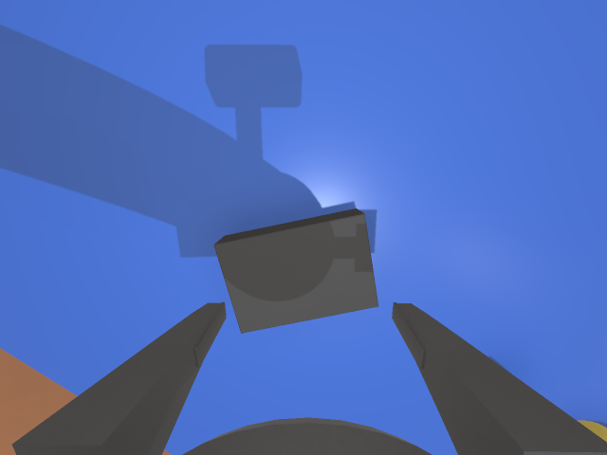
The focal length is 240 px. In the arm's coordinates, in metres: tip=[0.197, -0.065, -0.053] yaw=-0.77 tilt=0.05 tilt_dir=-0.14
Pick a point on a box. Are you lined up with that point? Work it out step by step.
Box: at (299, 270)
Where the gripper would land: (306, 276)
Gap right in the picture ≈ -0.005 m
Gap up in the picture ≈ 0.005 m
Picture right, in the arm's axes = (cos(yaw), sin(yaw)) = (cos(-0.77), sin(-0.77)) = (0.718, -0.696)
Picture up, in the arm's axes = (-sin(yaw), cos(yaw)) = (0.696, 0.718)
Move = gap right · picture right + gap up · picture up = -0.005 · (0.718, -0.696) + 0.005 · (0.696, 0.718) = (0.000, 0.007) m
Goal = tip + move = (0.197, -0.065) + (0.000, 0.007) = (0.197, -0.058) m
Length of the move = √(0.000² + 0.007²) = 0.007 m
Lined up (within 0.02 m)? 0.007 < 0.02, so yes
